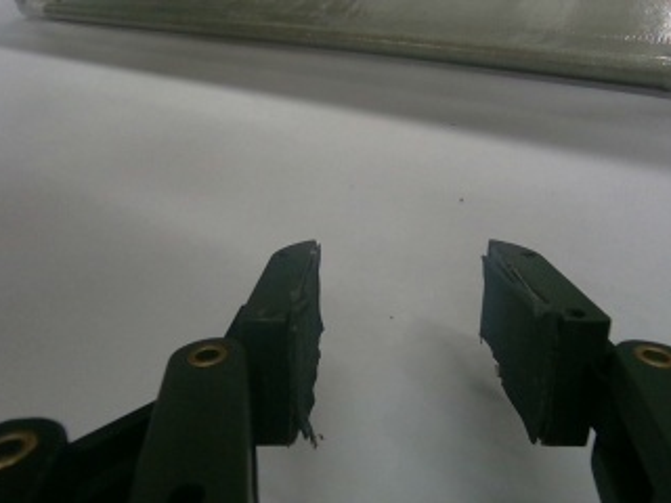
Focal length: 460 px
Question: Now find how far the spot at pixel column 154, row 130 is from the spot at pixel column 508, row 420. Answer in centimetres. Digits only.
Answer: 20.5

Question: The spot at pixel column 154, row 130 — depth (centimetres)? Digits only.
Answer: 23.0

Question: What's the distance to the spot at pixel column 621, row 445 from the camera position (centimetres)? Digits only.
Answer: 6.2

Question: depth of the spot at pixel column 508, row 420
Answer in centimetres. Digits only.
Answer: 11.0

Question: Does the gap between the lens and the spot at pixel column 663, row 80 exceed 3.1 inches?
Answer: yes

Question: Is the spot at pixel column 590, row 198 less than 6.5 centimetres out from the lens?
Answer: no

